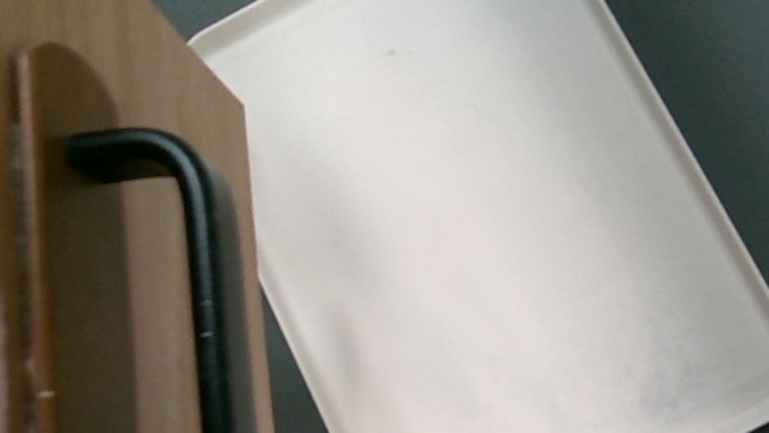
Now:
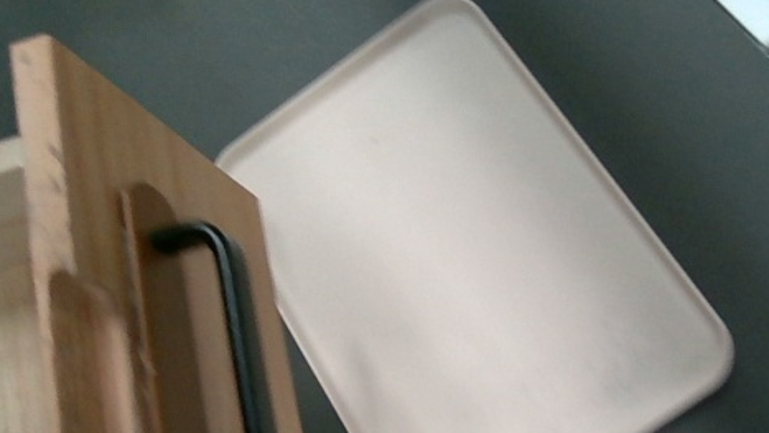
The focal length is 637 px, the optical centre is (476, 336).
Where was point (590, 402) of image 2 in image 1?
[624, 415]
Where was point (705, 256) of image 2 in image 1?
out of view
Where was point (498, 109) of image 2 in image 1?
[554, 37]
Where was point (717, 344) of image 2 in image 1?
out of view
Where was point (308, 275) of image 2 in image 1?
[289, 212]
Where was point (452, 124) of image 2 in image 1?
[493, 46]
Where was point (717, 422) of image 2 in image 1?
out of view
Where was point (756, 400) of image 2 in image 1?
out of view
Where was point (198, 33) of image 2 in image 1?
out of view
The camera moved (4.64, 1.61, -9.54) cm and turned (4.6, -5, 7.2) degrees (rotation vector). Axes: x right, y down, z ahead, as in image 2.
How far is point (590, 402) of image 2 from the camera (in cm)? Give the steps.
In image 1: (624, 415)
Lens distortion: small
With the camera's turn undone = (624, 415) rotated by (-4.6, 5, -7.2) degrees = (699, 447)
Shift in x = 699 - 590 = 109 px
Pixels from centre = 699 - 476 = 223 px
Depth = (focal length * move right - pixels from centre * move ahead) / shift = (637 * 4.64 - 223 * (-9.54)) / 109 = (2955.68 - (-2127.42)) / 109 = 5083.1 / 109 = 46.6 cm
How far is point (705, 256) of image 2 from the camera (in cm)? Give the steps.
In image 1: out of view, so can't triangulate
Depth by eye ≈ 46.5 cm
